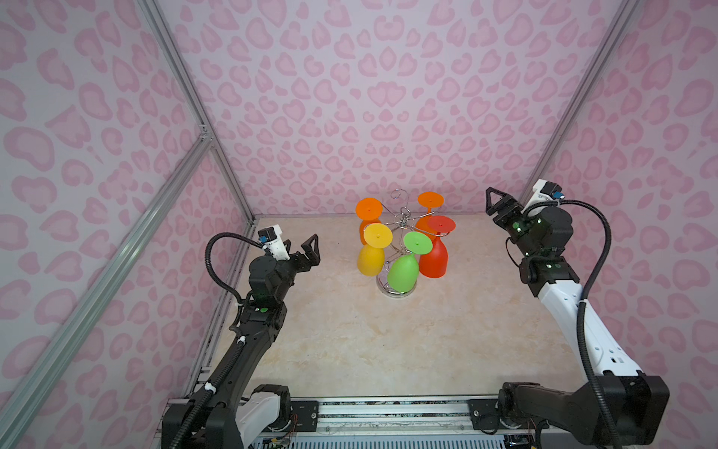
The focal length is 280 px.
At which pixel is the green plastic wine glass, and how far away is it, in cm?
(417, 244), 70.1 cm
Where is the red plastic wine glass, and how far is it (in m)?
(436, 262), 0.815 m
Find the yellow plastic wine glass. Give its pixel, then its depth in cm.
(372, 253), 79.7 cm
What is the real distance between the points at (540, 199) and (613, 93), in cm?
44.7
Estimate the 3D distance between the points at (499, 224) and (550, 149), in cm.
54.5
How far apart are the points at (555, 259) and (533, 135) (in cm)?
59.9
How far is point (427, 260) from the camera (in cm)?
81.9
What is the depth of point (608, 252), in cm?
57.2
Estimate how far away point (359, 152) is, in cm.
104.0
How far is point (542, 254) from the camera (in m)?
0.575
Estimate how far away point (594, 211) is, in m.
0.606
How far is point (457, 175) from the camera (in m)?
1.115
